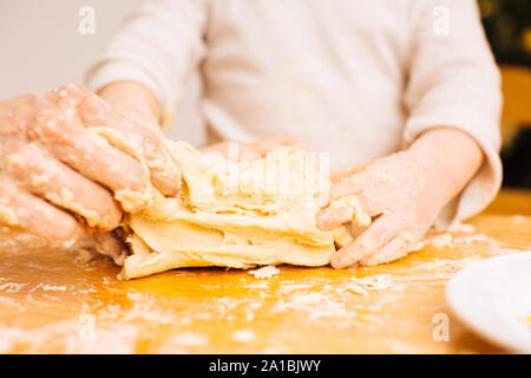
How far is the dough at pixel (x=231, y=216) from where the picture was taken? I need it in inches.

about 24.1 inches

